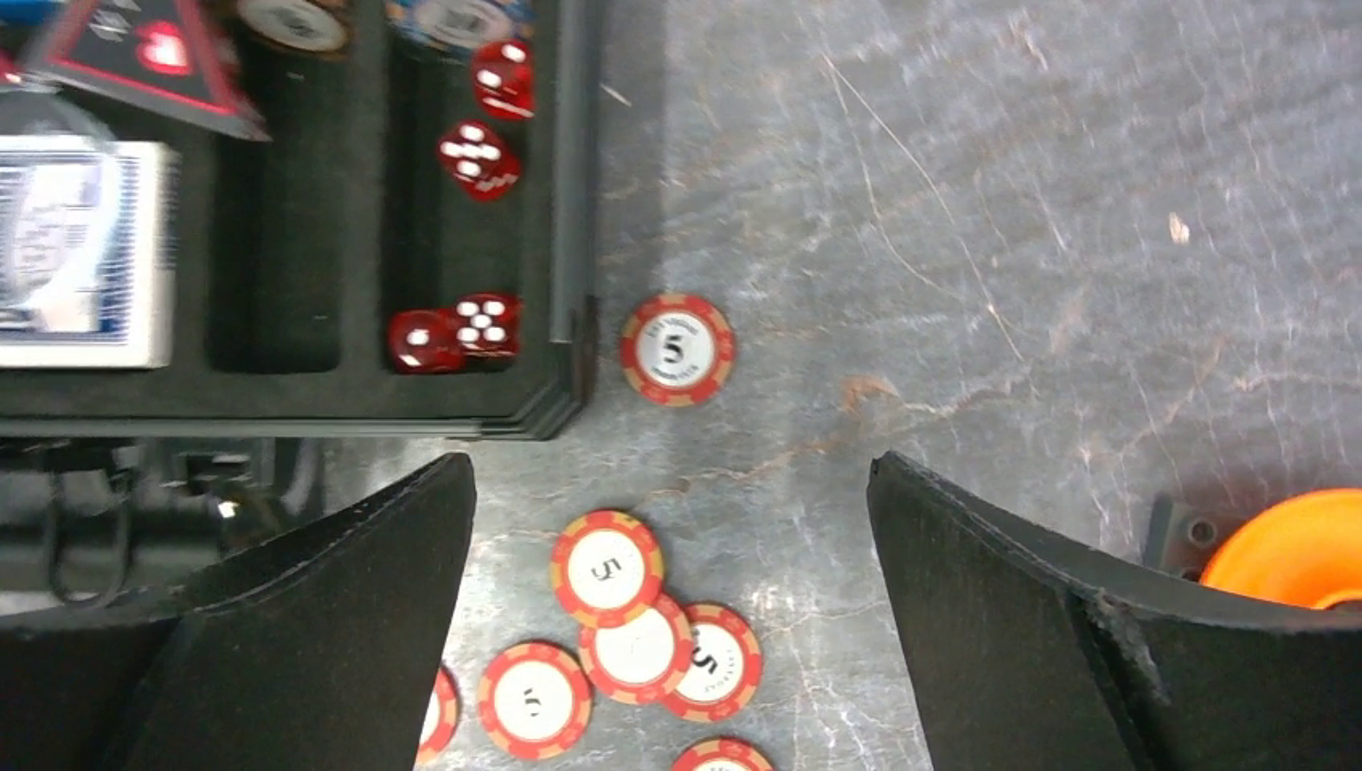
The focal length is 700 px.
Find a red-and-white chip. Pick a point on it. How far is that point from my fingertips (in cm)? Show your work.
Where the fingertips would meet: at (670, 466), depth ≈ 15.0 cm
Red-and-white chip: at (636, 654), depth ≈ 23.5 cm
Ahead = object depth − fingertip depth = 23.5 − 15.0 = 8.5 cm
Right of the fingertips ≈ -1.2 cm
Down from the fingertips ≈ 7.4 cm
Total distance = √(ahead² + right² + down²) = √(8.5² + (-1.2)² + 7.4²) = 11.3 cm
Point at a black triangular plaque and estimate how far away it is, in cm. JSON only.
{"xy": [138, 52], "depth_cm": 19.4}
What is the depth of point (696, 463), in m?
0.244
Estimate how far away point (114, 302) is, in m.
0.196
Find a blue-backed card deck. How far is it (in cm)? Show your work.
Location: (87, 269)
Edge pixels: (86, 140), (86, 367)
Size in pixels = 367 − 140 = 227 px
Physical size ≈ 6.4 cm
Depth = focal length × physical size / size in pixels = 700 × 6.4 / 227 = 19.7 cm
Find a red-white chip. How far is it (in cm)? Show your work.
Location: (607, 553)
Edge pixels: (566, 528), (647, 609)
Size in pixels = √((647 − 566)² + (609 − 528)²) = 115 px
Physical size ≈ 3.9 cm
Depth = focal length × physical size / size in pixels = 700 × 3.9 / 115 = 23.7 cm
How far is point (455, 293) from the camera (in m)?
0.221
